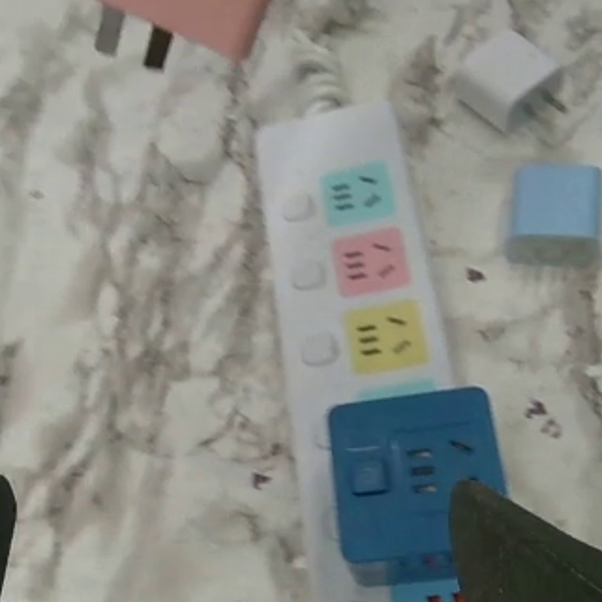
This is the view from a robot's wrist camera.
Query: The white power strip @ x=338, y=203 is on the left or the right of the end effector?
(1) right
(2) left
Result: 1
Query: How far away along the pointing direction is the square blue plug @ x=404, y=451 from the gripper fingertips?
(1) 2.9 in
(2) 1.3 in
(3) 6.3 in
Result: 1
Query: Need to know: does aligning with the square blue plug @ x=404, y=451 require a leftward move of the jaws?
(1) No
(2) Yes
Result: 1
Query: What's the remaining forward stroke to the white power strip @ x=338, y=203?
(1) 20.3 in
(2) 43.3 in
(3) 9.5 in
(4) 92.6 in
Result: 3
